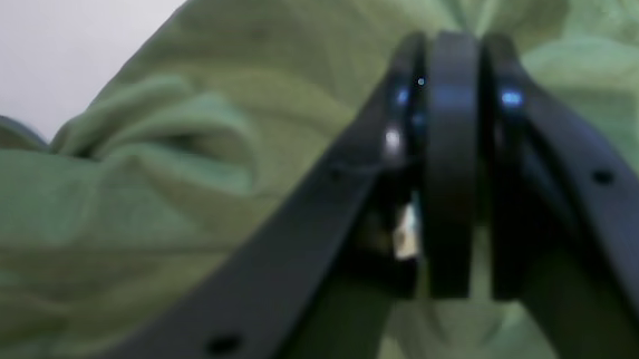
> Quick one: depth of the spot at pixel <360, 232>, in inches?
3.2 inches.
> The spot at pixel <407, 16> and the spot at pixel <557, 280>: which one is nearer to the camera?
Should be the spot at pixel <557, 280>.
> I want to know how far the spot at pixel <622, 217> is from the camera. Measure in inches.
Approximately 2.7 inches.
> Which lies at a shorter distance from the camera: the spot at pixel <465, 119> or the spot at pixel <417, 3>?
The spot at pixel <465, 119> sits closer.
> Estimate depth: the spot at pixel <296, 128>. Measure in inches.
It's roughly 7.0 inches from the lens.
